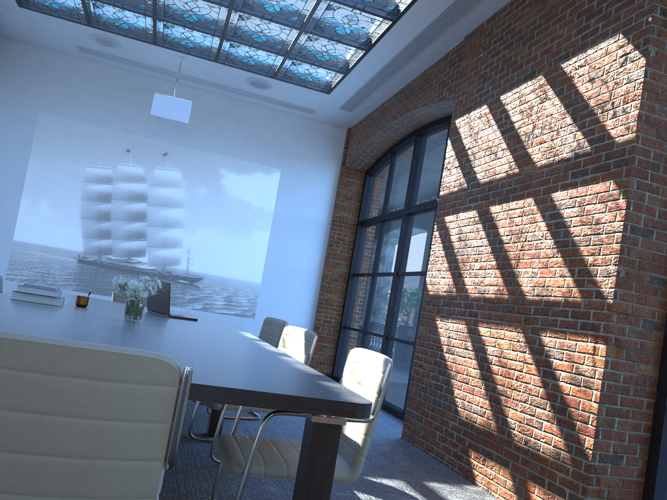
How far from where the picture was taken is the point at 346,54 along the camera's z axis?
6.64 m

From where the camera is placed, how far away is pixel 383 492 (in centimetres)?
368

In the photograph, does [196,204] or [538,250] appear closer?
[538,250]

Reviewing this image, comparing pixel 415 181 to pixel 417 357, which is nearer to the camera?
pixel 417 357

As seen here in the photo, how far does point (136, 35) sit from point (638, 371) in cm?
662

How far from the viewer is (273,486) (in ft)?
11.3

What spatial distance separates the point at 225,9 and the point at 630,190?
15.0 feet

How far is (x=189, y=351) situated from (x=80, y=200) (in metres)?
6.48

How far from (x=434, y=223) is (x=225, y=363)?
4.74m

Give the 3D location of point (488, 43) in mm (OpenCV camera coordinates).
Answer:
(1416, -2090, 5262)

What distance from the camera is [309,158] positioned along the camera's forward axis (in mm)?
9119

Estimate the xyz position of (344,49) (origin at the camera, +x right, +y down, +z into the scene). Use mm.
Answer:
(122, -2530, 6539)

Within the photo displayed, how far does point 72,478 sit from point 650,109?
3.52m

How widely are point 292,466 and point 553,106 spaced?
3.16 metres

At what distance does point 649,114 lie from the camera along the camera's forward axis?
339 cm

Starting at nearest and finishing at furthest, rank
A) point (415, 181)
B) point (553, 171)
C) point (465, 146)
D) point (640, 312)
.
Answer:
point (640, 312) → point (553, 171) → point (465, 146) → point (415, 181)

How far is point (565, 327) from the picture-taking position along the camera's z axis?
363 cm

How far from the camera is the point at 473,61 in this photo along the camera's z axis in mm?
5497

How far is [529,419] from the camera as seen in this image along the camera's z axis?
12.5 ft

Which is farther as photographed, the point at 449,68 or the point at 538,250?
the point at 449,68

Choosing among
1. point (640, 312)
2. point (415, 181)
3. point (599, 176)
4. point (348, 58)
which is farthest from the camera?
point (415, 181)

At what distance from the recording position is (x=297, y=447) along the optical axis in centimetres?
281

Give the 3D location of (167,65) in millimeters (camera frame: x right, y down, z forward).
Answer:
(-2258, -2829, 7863)
